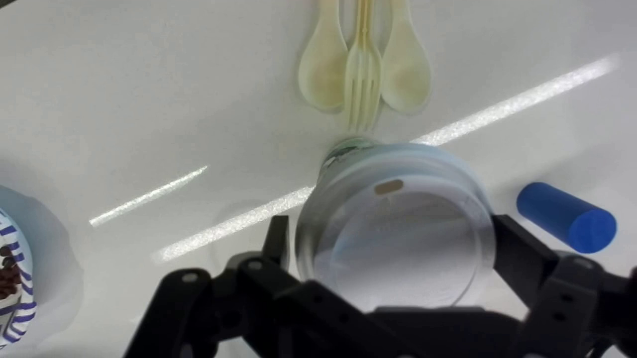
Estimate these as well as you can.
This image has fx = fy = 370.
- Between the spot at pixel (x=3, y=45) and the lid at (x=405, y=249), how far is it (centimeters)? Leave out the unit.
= 28.8
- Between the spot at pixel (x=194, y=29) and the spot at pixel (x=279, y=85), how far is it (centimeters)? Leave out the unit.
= 6.6
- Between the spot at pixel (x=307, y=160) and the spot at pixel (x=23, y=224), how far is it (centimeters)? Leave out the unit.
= 22.0
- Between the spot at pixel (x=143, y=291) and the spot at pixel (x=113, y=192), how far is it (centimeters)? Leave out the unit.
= 8.4
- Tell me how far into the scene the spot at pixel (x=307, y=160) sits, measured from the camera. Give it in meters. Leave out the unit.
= 0.266
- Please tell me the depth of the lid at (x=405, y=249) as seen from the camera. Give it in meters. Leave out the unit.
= 0.147
